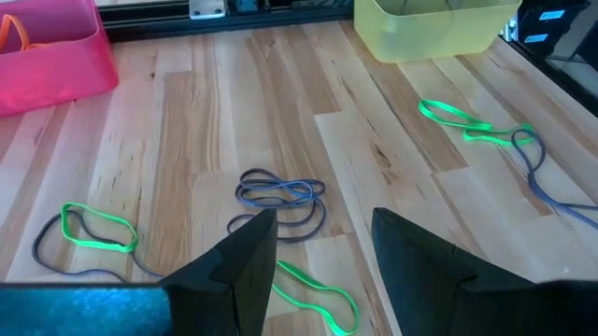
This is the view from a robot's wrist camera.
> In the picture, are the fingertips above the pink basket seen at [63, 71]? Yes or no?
No.
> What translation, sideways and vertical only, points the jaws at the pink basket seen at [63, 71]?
Left: 26.0 centimeters; up: 4.6 centimeters.
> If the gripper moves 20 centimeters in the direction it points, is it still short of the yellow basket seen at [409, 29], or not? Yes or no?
Yes.
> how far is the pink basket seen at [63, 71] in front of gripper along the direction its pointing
23.2 centimeters.
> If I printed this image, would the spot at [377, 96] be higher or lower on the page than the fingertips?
Higher.
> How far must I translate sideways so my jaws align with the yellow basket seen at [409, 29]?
Right: 12.0 centimeters.
